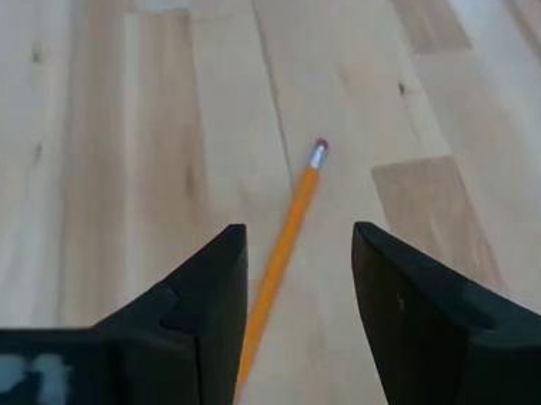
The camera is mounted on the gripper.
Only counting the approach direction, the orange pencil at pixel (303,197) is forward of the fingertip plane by 0.124 meters.
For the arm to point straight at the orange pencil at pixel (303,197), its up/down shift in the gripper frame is 0.043 meters down.
